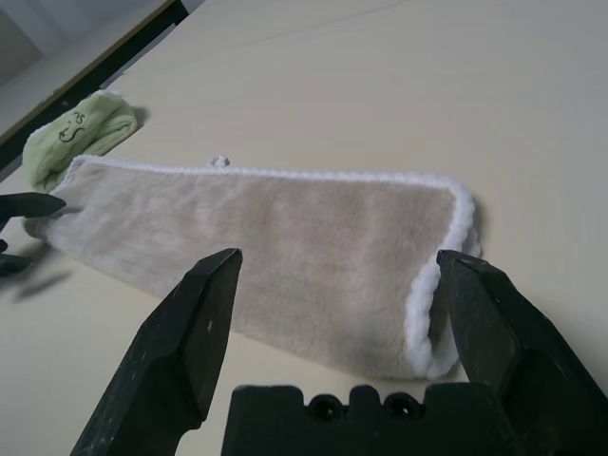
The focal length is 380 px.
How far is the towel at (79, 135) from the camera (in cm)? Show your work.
Real span ≈ 16.7 cm
Opposite edges: (25, 172), (127, 104)
Span in pixels = √((127 − 25)² + (172 − 104)²) = 123 px
Depth = focal length × real span / span in pixels = 380 × 16.7 / 123 = 51.6 cm
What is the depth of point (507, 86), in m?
0.261
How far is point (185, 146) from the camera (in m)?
0.427
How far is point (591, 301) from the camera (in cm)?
15.2
